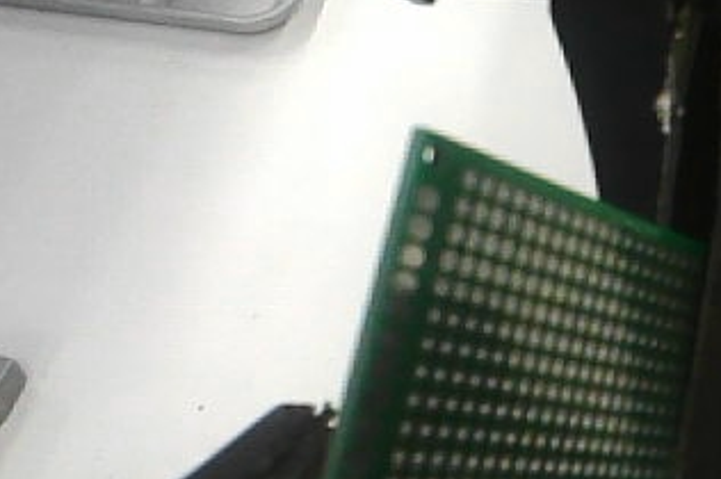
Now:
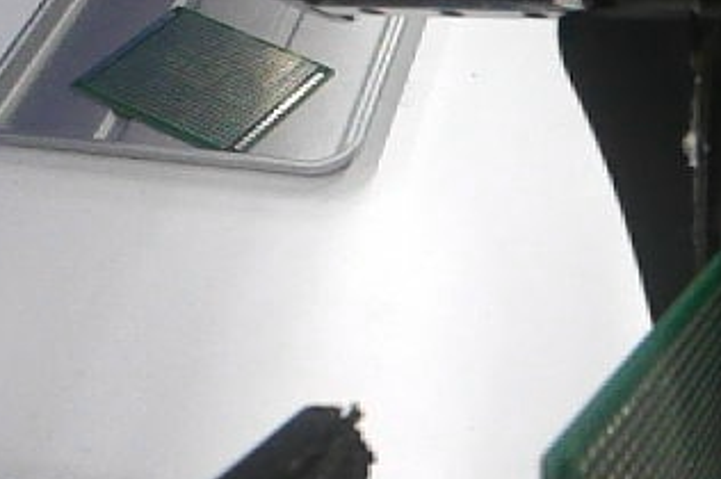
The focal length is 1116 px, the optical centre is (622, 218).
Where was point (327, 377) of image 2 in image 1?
[250, 237]
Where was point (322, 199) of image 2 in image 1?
[254, 58]
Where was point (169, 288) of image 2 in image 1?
[89, 144]
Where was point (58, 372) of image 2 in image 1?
out of view
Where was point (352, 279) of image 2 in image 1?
[282, 140]
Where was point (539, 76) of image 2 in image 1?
out of view
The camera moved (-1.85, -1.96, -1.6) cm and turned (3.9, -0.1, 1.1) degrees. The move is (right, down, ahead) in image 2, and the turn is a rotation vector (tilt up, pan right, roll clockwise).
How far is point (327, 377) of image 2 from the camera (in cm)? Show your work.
Same point in image 1: (250, 237)
Lens distortion: small
With the camera's turn undone = (250, 237) rotated by (-3.9, 0.1, -1.1) degrees = (252, 320)
Shift in x = 252 − 327 = -75 px
Pixels from centre = 252 − 622 = -370 px
Depth = (focal length × move right − pixels from centre × move ahead) / shift = (1116 × (-1.85) − (-370) × (-1.6)) / (-75) = (-2064.6 − 592) / (-75) = -2656.6 / (-75) = 35.4 cm
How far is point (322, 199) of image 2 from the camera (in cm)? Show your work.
Same point in image 1: (254, 58)
Lens distortion: small
With the camera's turn undone = (254, 58) rotated by (-3.9, 0.1, -1.1) degrees = (257, 142)
Shift in x = 257 − 322 = -65 px
Pixels from centre = 257 − 622 = -365 px
Depth = (focal length × move right − pixels from centre × move ahead) / shift = (1116 × (-1.85) − (-365) × (-1.6)) / (-65) = (-2064.6 − 584) / (-65) = -2648.6 / (-65) = 40.7 cm
